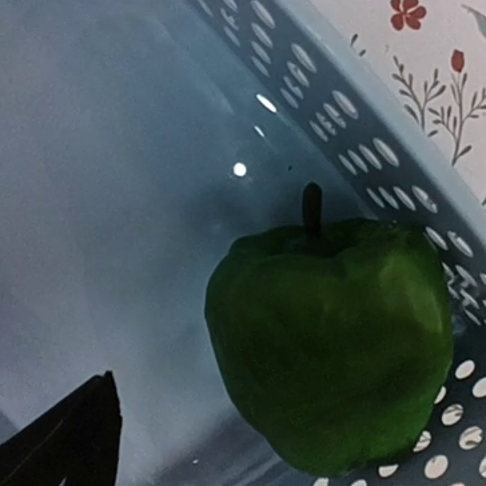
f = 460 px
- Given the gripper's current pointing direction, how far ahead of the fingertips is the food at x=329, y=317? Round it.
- 2cm
